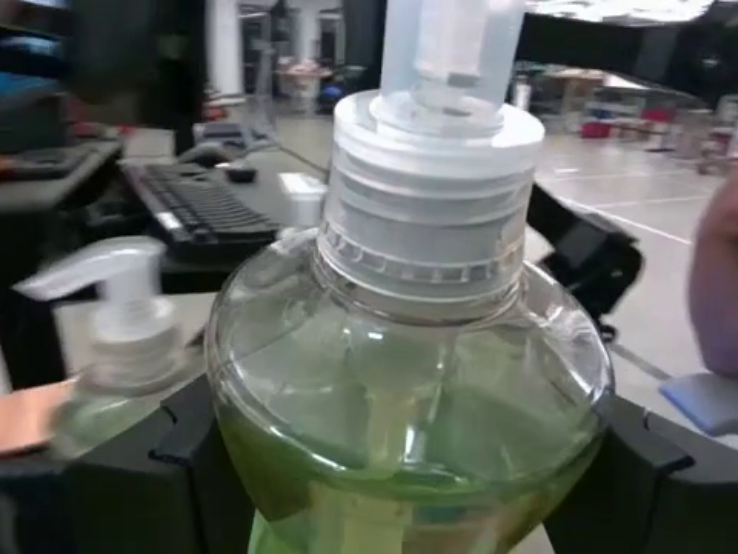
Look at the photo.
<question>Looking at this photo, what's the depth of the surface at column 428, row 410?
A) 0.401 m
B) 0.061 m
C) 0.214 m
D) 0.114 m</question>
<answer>B)</answer>
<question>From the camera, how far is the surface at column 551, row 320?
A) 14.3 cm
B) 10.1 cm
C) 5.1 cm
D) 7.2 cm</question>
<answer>D)</answer>
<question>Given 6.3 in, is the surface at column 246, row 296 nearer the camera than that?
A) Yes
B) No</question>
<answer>A)</answer>
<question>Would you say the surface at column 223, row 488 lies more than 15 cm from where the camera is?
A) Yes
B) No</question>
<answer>B)</answer>
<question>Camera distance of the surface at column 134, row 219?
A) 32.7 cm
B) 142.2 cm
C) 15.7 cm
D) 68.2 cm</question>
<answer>D)</answer>
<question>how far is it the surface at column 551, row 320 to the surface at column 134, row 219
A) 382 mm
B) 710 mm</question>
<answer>B)</answer>
